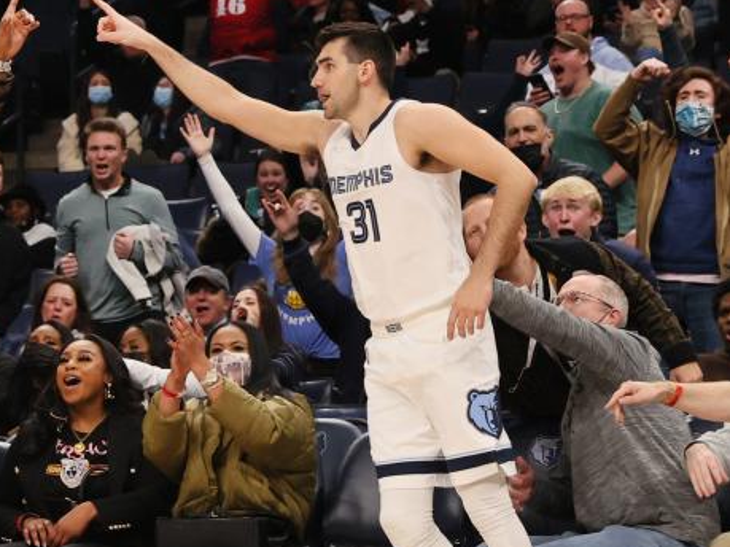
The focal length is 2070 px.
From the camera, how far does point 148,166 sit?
1140 cm

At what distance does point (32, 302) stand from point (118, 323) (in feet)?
3.14

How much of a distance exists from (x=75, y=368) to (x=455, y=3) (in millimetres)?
6241

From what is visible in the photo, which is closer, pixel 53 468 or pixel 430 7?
pixel 53 468

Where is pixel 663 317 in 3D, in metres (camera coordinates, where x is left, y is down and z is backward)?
(-0.94, 0.14, -6.50)

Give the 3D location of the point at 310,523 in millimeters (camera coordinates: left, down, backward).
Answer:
(173, 802, -6638)

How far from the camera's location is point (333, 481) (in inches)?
263

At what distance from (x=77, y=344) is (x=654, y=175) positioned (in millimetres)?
2445

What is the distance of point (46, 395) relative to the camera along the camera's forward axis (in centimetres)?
674

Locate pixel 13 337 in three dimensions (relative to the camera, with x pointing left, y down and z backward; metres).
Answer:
(1.59, 0.29, -9.41)

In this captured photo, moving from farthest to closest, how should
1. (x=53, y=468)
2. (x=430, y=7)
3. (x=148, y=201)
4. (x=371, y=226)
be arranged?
(x=430, y=7) > (x=148, y=201) > (x=53, y=468) > (x=371, y=226)

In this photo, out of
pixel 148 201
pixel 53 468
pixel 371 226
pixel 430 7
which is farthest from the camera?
pixel 430 7

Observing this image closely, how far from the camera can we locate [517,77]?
9.18 meters

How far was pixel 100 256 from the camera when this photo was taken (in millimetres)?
9081

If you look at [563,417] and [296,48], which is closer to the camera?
[563,417]

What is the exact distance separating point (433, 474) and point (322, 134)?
1021 millimetres

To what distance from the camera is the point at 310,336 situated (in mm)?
8454

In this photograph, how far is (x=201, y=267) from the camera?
28.2 ft

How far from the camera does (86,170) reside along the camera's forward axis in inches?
443

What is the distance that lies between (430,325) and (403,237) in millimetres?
244

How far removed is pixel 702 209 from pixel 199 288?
1983 mm

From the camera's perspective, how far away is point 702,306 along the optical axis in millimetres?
7762

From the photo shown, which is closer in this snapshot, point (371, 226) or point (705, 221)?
point (371, 226)
